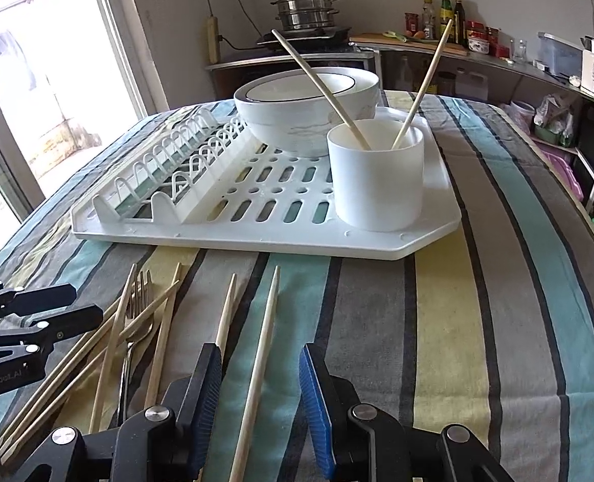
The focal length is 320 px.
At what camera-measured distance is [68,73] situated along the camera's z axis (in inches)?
73.49

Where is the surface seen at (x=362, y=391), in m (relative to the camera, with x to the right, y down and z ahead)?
(0.035, 0.075, 0.144)

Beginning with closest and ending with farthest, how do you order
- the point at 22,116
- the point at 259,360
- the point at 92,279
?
the point at 259,360, the point at 92,279, the point at 22,116

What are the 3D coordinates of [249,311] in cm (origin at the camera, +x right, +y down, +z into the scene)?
(-2.9, 4.3, 19.0)

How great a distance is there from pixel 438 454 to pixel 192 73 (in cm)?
145.3

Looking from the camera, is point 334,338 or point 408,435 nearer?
point 408,435

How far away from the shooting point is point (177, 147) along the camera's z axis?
0.370 m

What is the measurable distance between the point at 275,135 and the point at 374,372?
8.87 inches

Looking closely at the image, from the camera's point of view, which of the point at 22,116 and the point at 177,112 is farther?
the point at 22,116

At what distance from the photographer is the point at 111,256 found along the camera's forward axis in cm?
25.1

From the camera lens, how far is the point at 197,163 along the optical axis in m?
0.354

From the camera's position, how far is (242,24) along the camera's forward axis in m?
1.349

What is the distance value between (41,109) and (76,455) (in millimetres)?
3614

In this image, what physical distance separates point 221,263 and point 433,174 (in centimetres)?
19.7

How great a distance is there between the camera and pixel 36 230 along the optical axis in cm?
32.6

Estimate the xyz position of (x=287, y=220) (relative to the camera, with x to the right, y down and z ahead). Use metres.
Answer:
(-0.007, -0.016, 0.245)

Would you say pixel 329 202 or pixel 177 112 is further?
pixel 177 112

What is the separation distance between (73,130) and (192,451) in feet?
13.462

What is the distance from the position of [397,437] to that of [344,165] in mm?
164

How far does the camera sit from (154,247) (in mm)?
252

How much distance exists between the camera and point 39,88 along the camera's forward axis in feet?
5.869

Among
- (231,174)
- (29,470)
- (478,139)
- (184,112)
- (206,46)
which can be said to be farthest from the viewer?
(206,46)

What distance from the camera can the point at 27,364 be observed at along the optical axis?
4.04 inches
